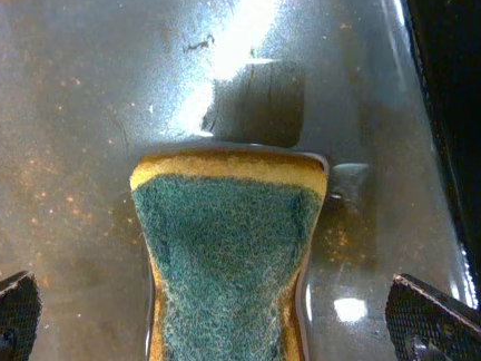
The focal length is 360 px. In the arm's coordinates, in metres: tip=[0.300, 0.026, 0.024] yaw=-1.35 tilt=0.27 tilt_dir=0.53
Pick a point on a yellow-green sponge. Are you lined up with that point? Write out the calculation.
Yellow-green sponge: pixel (232, 238)
Spot straight below the gripper: (213, 275)
Error right in the picture: about 0.006 m
Error up in the picture: about 0.011 m
Picture right, in the arm's axes = (cos(yaw), sin(yaw)) = (cos(-1.35), sin(-1.35)) = (0.219, -0.976)
Picture up, in the arm's axes = (-sin(yaw), cos(yaw)) = (0.976, 0.219)
Move = error right * picture right + error up * picture up = 0.006 * (0.219, -0.976) + 0.011 * (0.976, 0.219) = (0.012, -0.003) m
Goal = tip + move = (0.300, 0.026) + (0.012, -0.003) = (0.312, 0.023) m
Distance to move = sqrt(0.012^2 + (-0.003)^2) = 0.012 m
Lined up (within 0.02 m)? 0.012 < 0.02, so yes
